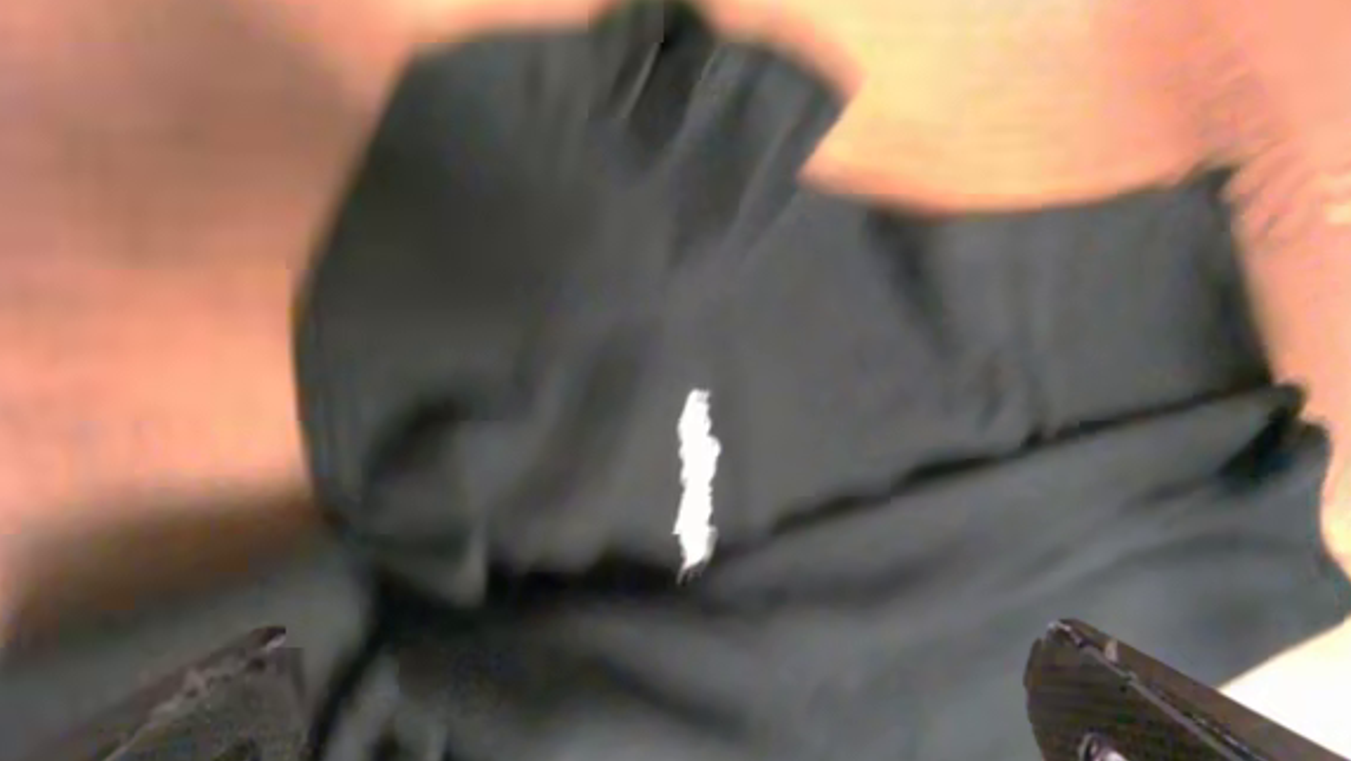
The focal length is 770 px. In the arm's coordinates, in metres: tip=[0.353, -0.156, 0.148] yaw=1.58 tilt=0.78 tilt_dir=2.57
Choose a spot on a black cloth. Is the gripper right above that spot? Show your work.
Black cloth: pixel (974, 322)
Spot straight below the gripper: (414, 579)
Offset right in the picture ≈ 0.249 m
Offset up in the picture ≈ 0.113 m
Picture right, in the arm's axes = (cos(yaw), sin(yaw)) = (cos(1.58), sin(1.58)) = (-0.009, 1.000)
Picture up, in the arm's axes = (-sin(yaw), cos(yaw)) = (-1.000, -0.009)
Move = offset right × picture right + offset up × picture up = 0.249 × (-0.009, 1.000) + 0.113 × (-1.000, -0.009) = (-0.115, 0.248) m
New position = tip + move = (0.353, -0.156) + (-0.115, 0.248) = (0.238, 0.092) m
Length of the move = √((-0.115)² + 0.248²) = 0.273 m
Lined up (within 0.02 m)? 0.273 ≥ 0.02, so no
